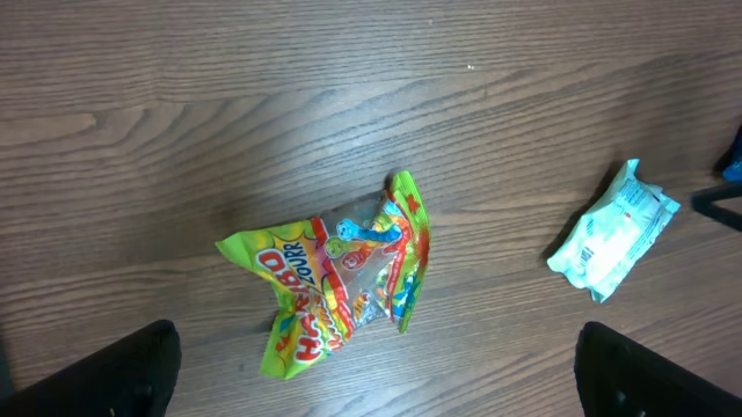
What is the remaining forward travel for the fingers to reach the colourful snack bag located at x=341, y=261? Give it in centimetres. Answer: ~17.0 cm
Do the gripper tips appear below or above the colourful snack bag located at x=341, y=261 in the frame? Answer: below
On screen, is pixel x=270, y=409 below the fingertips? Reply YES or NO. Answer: YES
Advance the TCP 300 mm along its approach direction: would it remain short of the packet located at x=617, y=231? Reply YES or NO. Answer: NO
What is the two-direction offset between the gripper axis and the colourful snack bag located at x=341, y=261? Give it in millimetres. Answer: 24 mm left and 89 mm down
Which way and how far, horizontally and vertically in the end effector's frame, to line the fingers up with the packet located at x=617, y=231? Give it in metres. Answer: 0.232 m right and 0.102 m down
